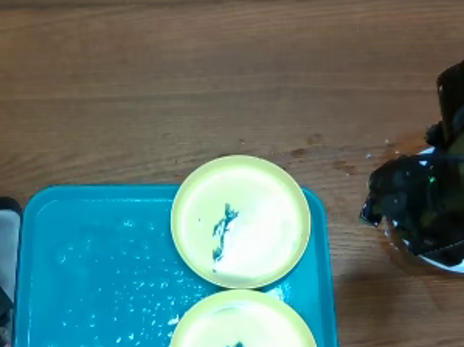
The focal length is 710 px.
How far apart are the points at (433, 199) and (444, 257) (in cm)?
8.7
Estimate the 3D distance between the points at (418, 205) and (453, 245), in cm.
5.8
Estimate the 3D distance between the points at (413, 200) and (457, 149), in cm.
12.0
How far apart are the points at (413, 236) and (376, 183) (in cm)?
6.4
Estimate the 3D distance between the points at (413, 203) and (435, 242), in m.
0.045
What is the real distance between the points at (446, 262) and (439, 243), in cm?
3.6
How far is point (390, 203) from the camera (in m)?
0.676
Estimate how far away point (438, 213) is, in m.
0.638
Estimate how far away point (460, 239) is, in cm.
67.9
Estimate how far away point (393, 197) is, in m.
0.678
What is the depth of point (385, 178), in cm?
70.5
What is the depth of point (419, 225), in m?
0.671
